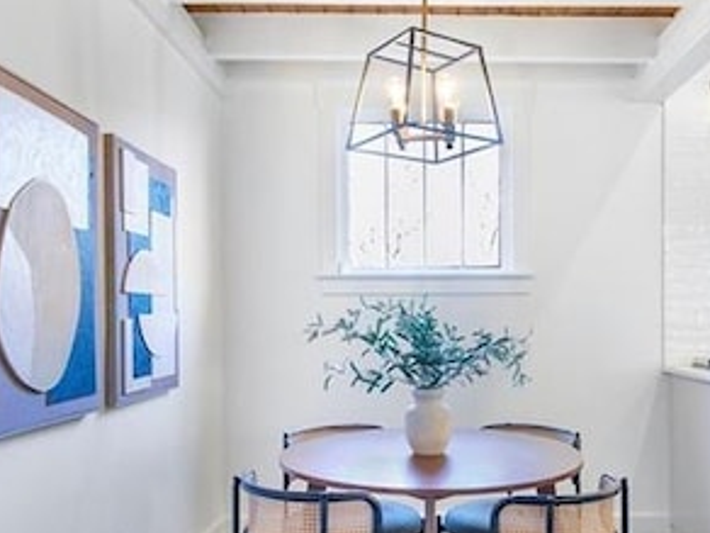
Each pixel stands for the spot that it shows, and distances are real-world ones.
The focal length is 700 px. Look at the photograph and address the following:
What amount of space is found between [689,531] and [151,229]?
2.87 metres

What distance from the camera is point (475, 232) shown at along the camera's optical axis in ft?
12.6

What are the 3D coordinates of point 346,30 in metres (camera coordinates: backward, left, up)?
(-3.51, 0.02, 1.12)

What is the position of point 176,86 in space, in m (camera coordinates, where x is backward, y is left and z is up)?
(-3.22, 0.76, 0.77)

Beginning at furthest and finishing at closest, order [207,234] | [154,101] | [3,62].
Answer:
[207,234] > [154,101] > [3,62]

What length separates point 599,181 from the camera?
3.71 meters

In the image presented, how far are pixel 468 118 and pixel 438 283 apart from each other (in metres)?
0.92

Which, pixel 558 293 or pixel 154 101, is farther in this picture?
pixel 558 293

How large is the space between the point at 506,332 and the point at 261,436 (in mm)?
1421

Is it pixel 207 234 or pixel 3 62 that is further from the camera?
pixel 207 234

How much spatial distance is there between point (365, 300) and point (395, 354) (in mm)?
1417

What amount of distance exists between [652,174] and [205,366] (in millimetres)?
2533

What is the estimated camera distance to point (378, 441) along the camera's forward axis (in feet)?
8.27

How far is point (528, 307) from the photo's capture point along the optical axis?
3.68 meters

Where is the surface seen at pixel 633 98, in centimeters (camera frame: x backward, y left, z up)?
(-372, -150, 89)

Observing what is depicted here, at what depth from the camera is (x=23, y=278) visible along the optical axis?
1871 millimetres

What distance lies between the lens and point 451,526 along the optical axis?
95.1 inches

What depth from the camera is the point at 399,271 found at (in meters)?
3.76

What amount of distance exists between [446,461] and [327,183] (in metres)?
2.03

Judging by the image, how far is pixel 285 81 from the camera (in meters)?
3.90

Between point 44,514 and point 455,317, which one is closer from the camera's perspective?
point 44,514

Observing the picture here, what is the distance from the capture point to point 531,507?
177 centimetres

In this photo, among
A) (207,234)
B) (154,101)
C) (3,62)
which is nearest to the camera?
(3,62)
